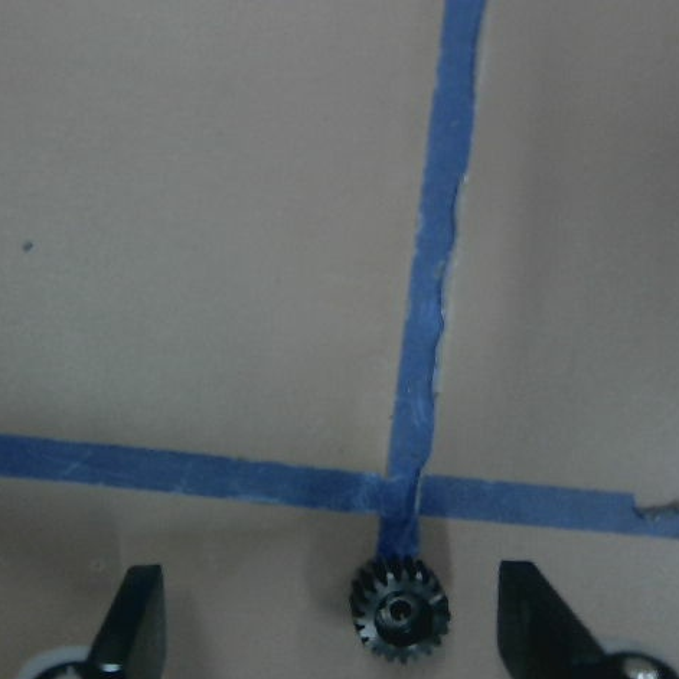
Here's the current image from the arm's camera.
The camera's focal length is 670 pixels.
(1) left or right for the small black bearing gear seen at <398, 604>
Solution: right
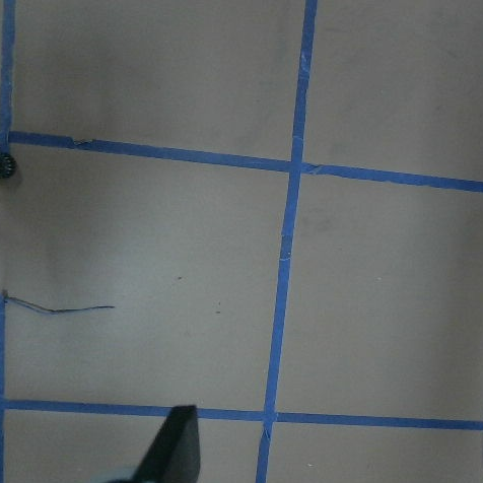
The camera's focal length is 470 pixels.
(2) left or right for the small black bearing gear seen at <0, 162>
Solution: left
